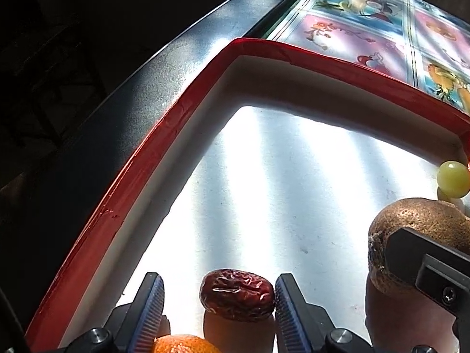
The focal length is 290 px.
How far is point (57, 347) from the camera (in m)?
0.111
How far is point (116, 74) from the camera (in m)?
1.450
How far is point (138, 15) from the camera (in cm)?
133.6
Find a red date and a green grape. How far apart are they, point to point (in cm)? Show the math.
Red date: at (231, 293), depth ≈ 11.5 cm
Green grape: at (454, 177), depth ≈ 14.0 cm
Gap across the image ≈ 15.1 cm
Depth gap = 14.0 - 11.5 = 2.5 cm
Distance = √(gap across the image² + depth gap²) = √(15.1² + 2.5²) = 15.3 cm
